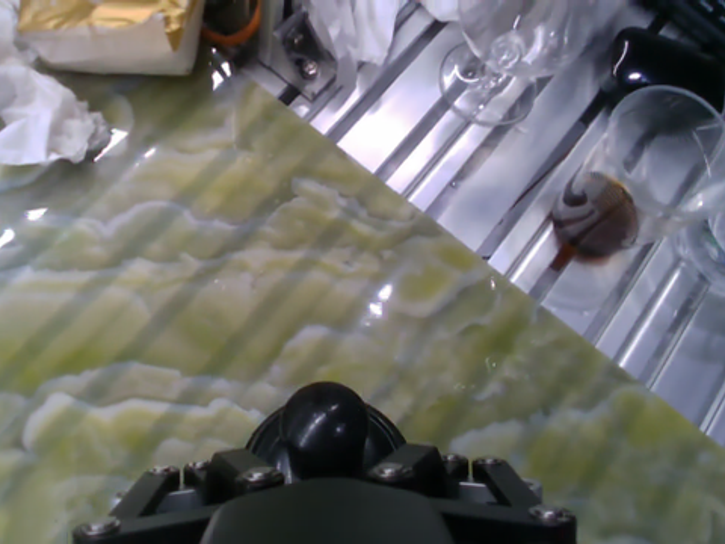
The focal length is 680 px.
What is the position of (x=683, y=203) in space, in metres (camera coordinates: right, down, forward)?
(0.203, -0.044, 0.442)

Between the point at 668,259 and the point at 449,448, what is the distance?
0.626ft

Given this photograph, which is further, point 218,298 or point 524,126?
point 524,126

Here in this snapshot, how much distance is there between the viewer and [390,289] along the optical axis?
0.40 meters

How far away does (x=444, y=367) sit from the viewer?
15.39 inches

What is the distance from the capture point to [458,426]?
1.251ft

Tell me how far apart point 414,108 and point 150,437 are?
258 millimetres

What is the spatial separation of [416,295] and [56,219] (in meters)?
0.21

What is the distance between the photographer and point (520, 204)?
43.5 centimetres

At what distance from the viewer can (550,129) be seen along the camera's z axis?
458mm

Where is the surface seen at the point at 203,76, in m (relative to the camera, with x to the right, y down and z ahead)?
(-0.100, -0.122, 0.424)

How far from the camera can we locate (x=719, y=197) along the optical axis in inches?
15.88

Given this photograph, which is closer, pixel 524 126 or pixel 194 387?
pixel 194 387

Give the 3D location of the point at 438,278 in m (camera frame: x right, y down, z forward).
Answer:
(0.045, 0.004, 0.408)

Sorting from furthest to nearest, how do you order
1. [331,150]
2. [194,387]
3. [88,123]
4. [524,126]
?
[524,126] > [331,150] > [88,123] > [194,387]

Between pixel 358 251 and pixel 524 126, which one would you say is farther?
pixel 524 126

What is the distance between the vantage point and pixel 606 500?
1.256ft

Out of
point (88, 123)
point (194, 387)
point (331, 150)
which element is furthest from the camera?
point (331, 150)

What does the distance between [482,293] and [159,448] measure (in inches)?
7.94

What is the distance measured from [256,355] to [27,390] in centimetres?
11.8

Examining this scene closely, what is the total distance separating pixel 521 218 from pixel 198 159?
0.20m

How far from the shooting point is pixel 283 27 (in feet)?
1.32

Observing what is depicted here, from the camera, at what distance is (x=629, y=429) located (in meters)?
0.40
